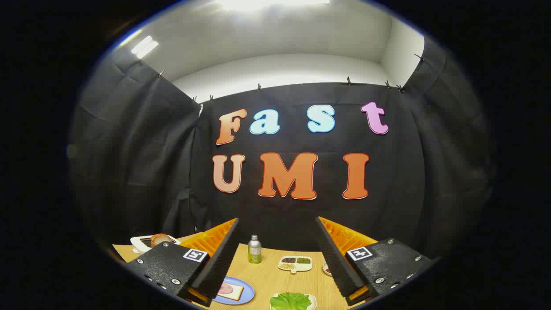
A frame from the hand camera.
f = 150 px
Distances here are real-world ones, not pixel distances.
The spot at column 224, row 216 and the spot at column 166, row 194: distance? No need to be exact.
21in.

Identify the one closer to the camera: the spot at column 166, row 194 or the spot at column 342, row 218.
The spot at column 342, row 218.

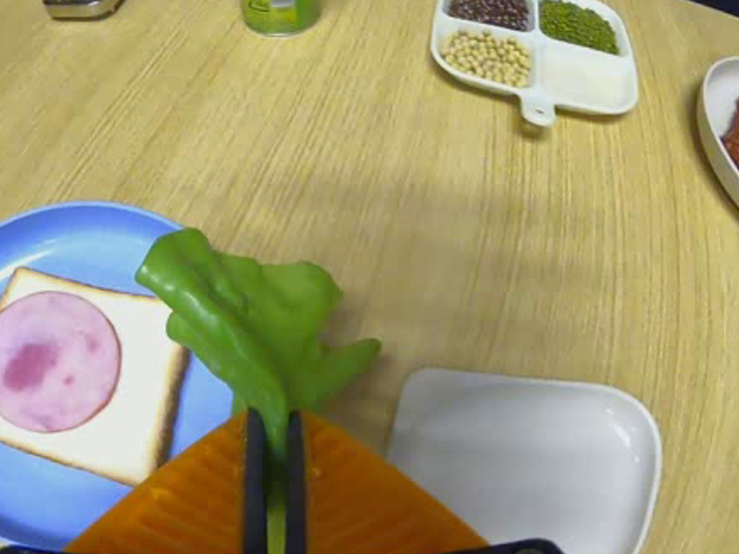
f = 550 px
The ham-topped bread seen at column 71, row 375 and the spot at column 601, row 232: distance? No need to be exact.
12in.

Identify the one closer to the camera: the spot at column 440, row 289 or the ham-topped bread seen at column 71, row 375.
The ham-topped bread seen at column 71, row 375.

